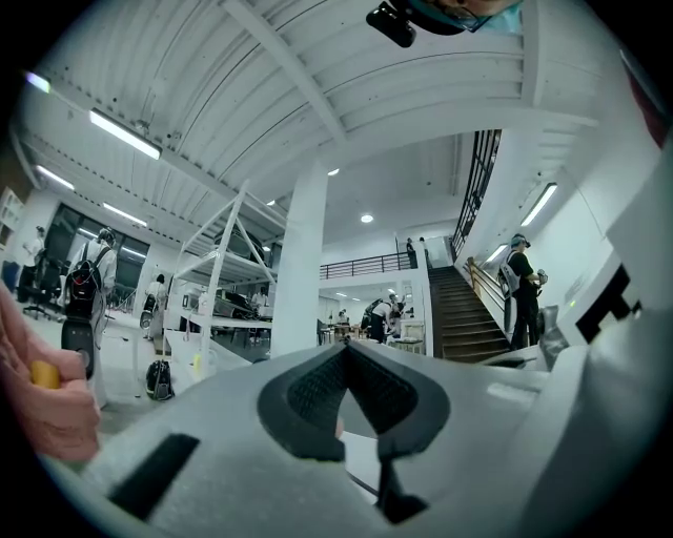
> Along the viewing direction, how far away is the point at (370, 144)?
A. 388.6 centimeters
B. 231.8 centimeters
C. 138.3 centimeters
C
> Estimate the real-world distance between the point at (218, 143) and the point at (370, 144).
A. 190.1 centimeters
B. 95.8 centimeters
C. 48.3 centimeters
A
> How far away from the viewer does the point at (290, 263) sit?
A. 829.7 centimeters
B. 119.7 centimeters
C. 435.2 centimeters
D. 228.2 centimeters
B
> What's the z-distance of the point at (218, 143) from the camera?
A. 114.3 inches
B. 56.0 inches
B
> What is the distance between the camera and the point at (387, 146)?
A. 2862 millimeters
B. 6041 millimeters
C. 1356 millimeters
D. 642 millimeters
C
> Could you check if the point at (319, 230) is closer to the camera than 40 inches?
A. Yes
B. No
B
